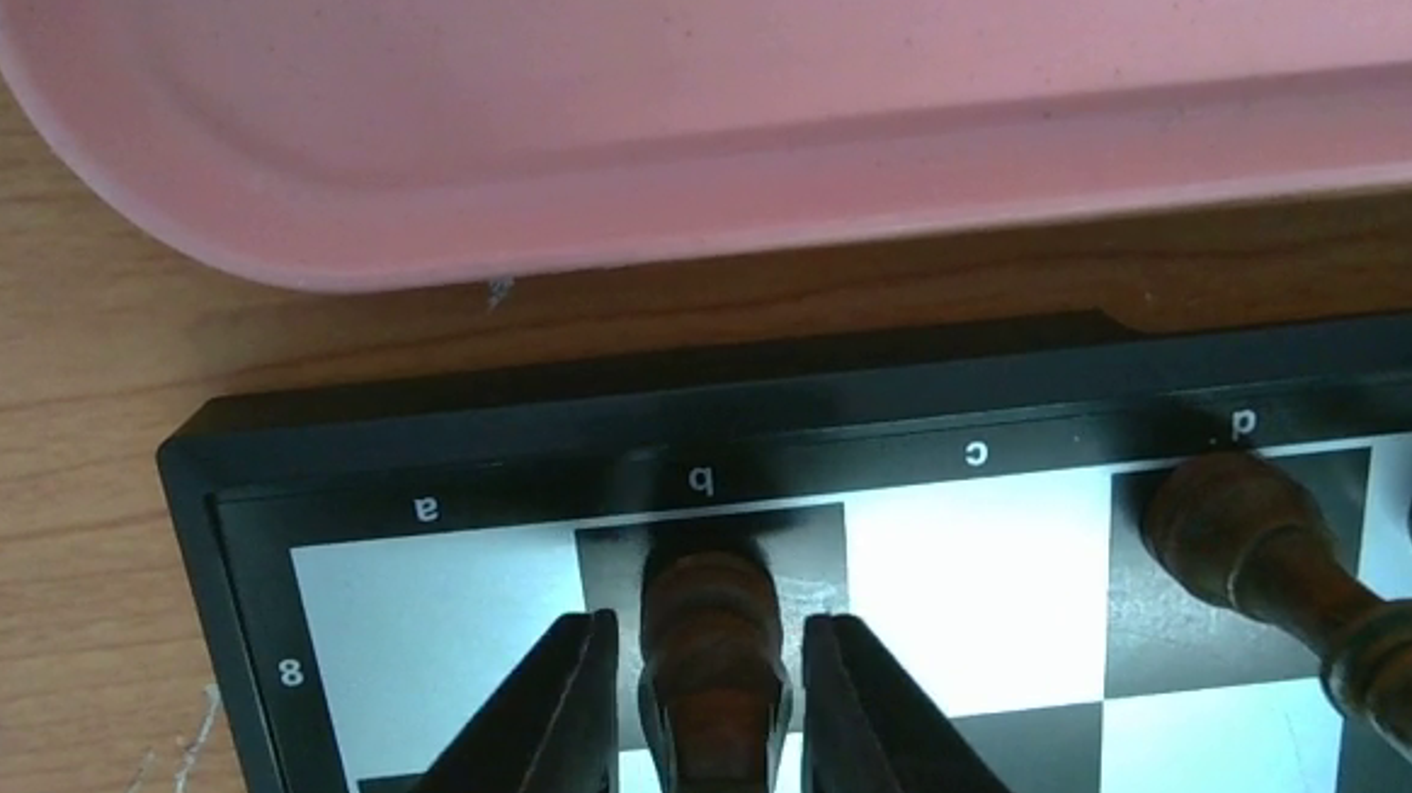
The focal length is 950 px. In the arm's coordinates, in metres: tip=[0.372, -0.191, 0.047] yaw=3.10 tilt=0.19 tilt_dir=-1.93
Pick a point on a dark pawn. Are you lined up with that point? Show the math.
Dark pawn: at (1231, 525)
Going straight down, the gripper lands at: (713, 671)
Error right in the image ≈ 0.056 m
Error up in the image ≈ 0.011 m
Image right, in the arm's axes = (cos(yaw), sin(yaw)) = (cos(3.10), sin(3.10)) = (-0.999, 0.042)
Image up, in the arm's axes = (-sin(yaw), cos(yaw)) = (-0.042, -0.999)
Move = error right × image right + error up × image up = 0.056 × (-0.999, 0.042) + 0.011 × (-0.042, -0.999) = (-0.056, -0.009) m
Goal = tip + move = (0.372, -0.191) + (-0.056, -0.009) = (0.316, -0.200) m
Length of the move = √((-0.056)² + (-0.009)²) = 0.057 m
Lined up (within 0.02 m)? 0.057 ≥ 0.02, so no
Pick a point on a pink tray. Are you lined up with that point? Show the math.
Pink tray: at (372, 15)
Going straight down, the gripper lands at: (713, 671)
Error right in the image ≈ -0.037 m
Error up in the image ≈ 0.066 m
Image right, in the arm's axes = (cos(yaw), sin(yaw)) = (cos(3.10), sin(3.10)) = (-0.999, 0.042)
Image up, in the arm's axes = (-sin(yaw), cos(yaw)) = (-0.042, -0.999)
Move = error right × image right + error up × image up = -0.037 × (-0.999, 0.042) + 0.066 × (-0.042, -0.999) = (0.034, -0.067) m
Goal = tip + move = (0.372, -0.191) + (0.034, -0.067) = (0.406, -0.258) m
Length of the move = √(0.034² + (-0.067)²) = 0.075 m
Lined up (within 0.02 m)? 0.075 ≥ 0.02, so no
